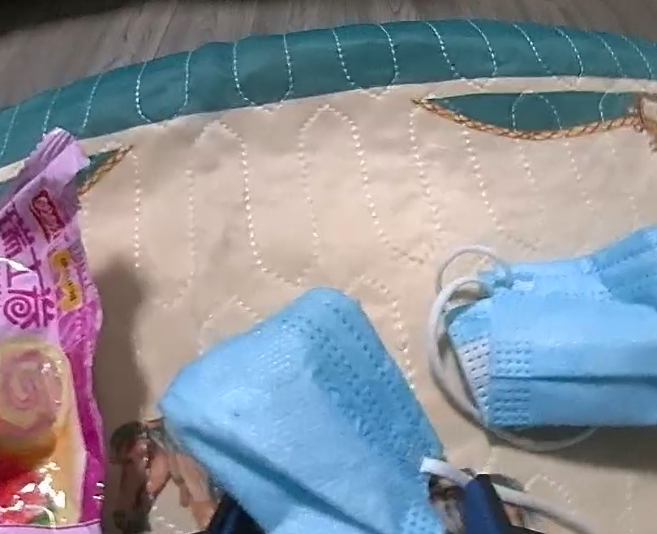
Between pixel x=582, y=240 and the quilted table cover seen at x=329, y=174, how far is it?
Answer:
~8.5 centimeters
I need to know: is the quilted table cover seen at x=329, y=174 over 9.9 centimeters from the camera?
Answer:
yes
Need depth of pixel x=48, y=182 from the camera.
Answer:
~12.3 centimeters
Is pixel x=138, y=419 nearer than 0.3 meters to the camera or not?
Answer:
yes
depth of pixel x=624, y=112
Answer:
~17.0 centimeters
